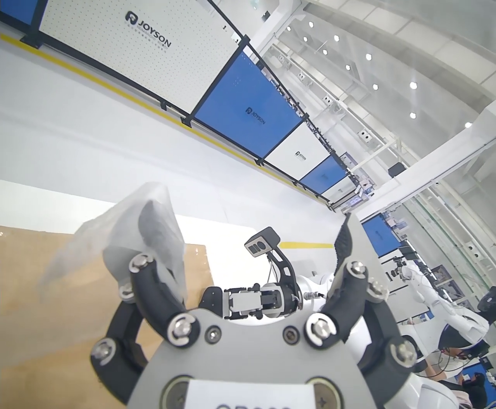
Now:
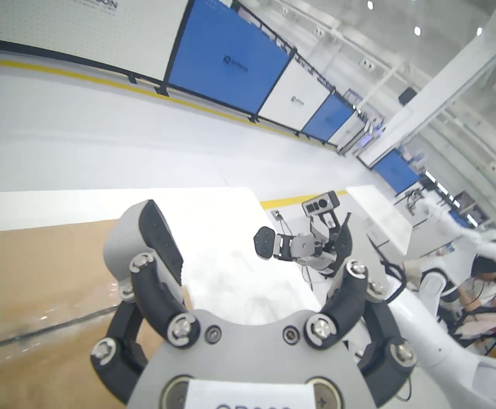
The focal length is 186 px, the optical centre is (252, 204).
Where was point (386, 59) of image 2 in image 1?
[381, 134]
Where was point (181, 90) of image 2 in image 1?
[203, 125]
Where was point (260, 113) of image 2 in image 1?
[266, 158]
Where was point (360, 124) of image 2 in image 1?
[351, 186]
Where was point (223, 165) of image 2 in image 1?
[225, 199]
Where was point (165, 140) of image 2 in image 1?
[180, 165]
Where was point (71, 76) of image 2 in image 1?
[111, 90]
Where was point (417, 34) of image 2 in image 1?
[412, 118]
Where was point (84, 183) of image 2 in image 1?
[99, 189]
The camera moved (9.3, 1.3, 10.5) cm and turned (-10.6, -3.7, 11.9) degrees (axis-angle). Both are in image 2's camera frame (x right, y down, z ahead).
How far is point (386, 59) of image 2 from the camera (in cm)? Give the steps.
Same point in image 1: (381, 134)
Lens distortion: too large to triangulate
Depth: about 438.2 cm
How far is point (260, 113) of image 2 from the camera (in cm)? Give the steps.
Same point in image 1: (266, 158)
Lens distortion: small
With the camera's turn undone = (266, 158) rotated by (10.6, 3.7, -11.9) degrees = (265, 116)
Parallax in x = 265 - 260 = 5 px, too small to triangulate
Depth: about 309.0 cm
